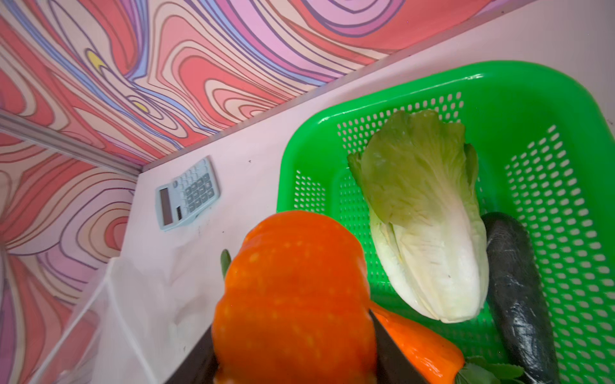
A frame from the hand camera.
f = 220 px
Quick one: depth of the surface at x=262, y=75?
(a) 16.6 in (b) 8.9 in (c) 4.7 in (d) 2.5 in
a

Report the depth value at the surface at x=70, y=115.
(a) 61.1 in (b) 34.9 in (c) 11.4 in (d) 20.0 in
d

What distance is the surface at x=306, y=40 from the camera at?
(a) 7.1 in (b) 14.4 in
b

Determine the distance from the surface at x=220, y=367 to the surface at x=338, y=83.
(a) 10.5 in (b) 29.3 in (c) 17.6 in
c

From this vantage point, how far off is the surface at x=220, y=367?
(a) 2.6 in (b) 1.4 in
a

